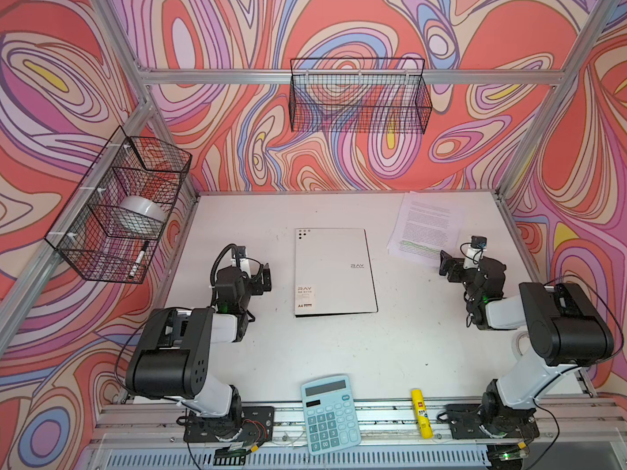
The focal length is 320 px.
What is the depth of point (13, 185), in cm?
56.8
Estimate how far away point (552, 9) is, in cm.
82.9
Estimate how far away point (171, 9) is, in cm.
81.0
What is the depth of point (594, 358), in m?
0.487
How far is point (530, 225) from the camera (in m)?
1.109
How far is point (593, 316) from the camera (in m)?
0.504
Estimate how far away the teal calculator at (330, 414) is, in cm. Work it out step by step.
Edges: (304, 418), (355, 410)
Physical span ≈ 11.9 cm
Apparent span = √((355 - 304)² + (418 - 410)²) = 52 px
Distance = focal length × physical span / apparent span = 320 × 11.9 / 52 = 73.2 cm
